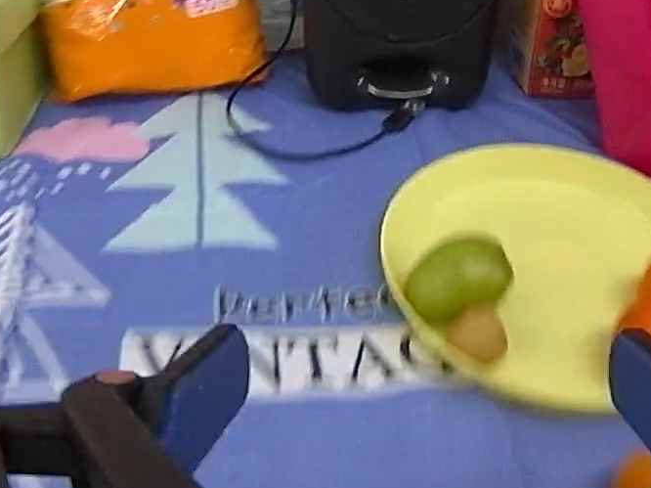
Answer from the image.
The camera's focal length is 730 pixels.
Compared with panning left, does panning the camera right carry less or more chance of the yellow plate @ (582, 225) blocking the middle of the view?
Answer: more
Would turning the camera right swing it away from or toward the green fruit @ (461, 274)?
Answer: toward
